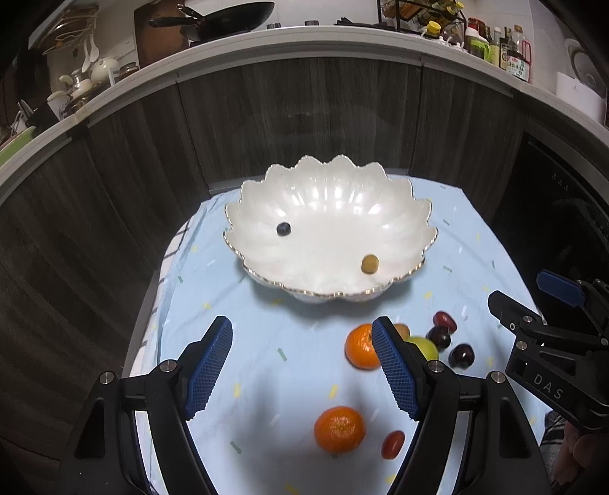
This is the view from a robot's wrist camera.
> what's the real distance point [491, 296] to point [240, 399]
[cm] Leave out the unit.
24.1
> checking depth order, point [400, 239] or point [240, 399] nearer the camera?
point [240, 399]
> Find the distance between point [491, 296] and the camera. [cm] Leave out the unit.
12.8
> how far apart point [372, 394] and point [392, 360]
[cm] Leave out the unit.
14.8
> If you measured from the camera, how much farther would point [372, 394] be than point [392, 360], in cm? Leave out the unit.
11.2
> How far does point [397, 303] lie from the point of view of this shot, in cm? Leave out the unit.
26.5
> What's the distance to point [316, 235] from the camera position, in cm? Leave out the unit.
34.9
